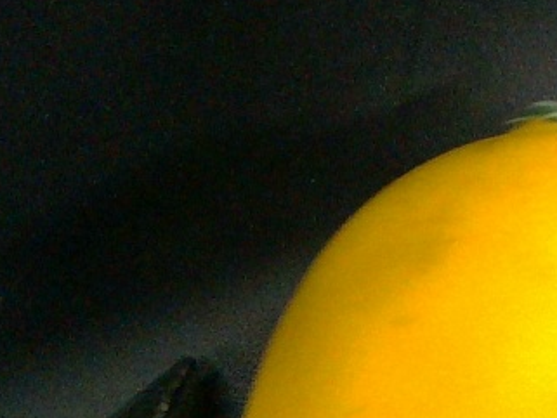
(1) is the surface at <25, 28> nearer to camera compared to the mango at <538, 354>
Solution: No
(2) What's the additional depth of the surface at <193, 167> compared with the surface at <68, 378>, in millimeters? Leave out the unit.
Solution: 32
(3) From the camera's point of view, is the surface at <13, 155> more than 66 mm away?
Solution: Yes
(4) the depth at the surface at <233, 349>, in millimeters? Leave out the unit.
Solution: 106
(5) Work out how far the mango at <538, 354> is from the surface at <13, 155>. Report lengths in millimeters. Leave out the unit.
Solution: 87
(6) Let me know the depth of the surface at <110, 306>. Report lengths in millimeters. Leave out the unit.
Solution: 88
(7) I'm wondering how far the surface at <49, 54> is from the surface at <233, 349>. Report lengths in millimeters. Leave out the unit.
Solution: 55
